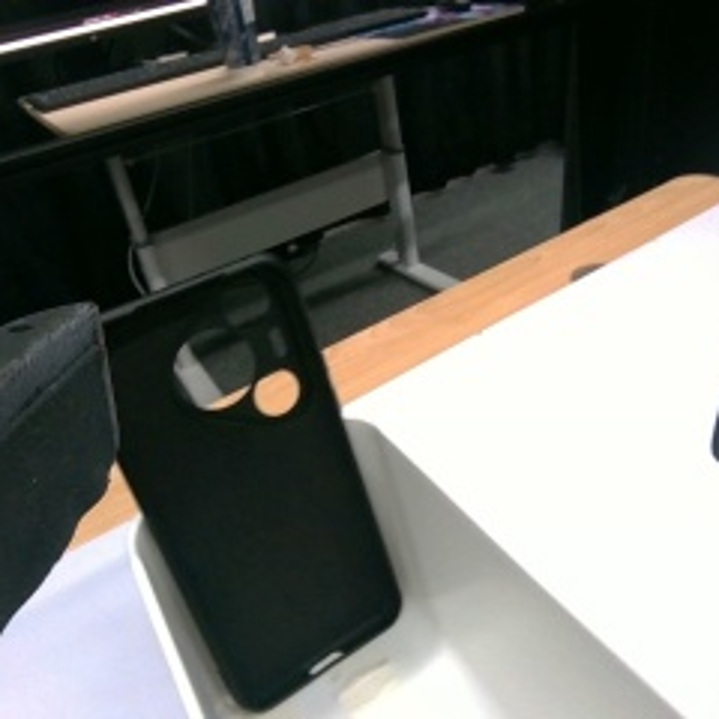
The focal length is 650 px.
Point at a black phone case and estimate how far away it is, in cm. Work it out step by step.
Position in the image: (244, 471)
Opposite edges: (152, 523), (348, 450)
Size in pixels = √((348 - 152)² + (523 - 450)²) = 209 px
Actual size ≈ 7.5 cm
Distance from the camera = focal length × actual size / size in pixels = 650 × 7.5 / 209 = 23.3 cm
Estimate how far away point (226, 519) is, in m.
0.234
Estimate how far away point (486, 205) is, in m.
2.337
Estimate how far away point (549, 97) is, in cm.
258.1
